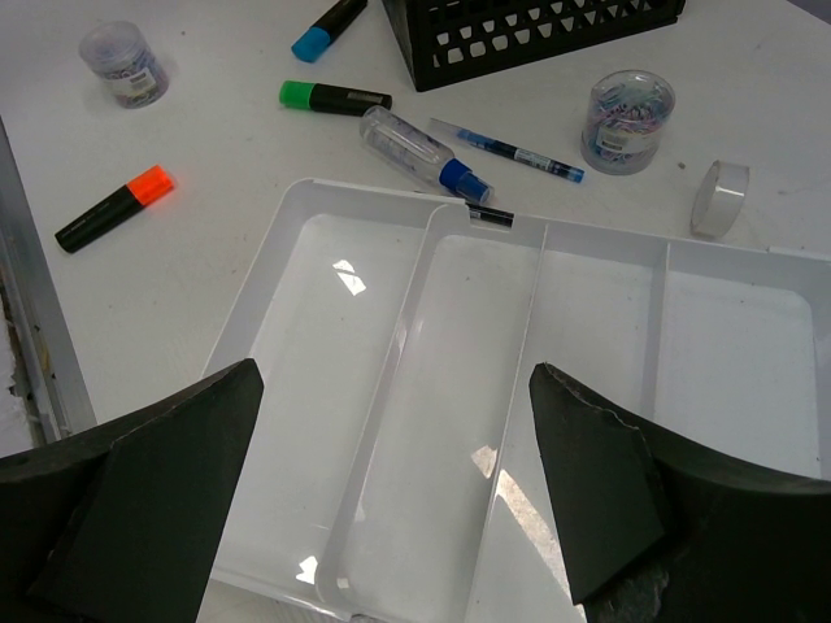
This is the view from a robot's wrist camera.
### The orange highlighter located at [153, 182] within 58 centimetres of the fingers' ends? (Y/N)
Y.

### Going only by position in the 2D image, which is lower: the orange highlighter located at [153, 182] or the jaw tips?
The jaw tips.

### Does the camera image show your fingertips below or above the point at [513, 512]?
Above.

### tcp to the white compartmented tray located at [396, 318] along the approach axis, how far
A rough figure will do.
Approx. 15 centimetres.

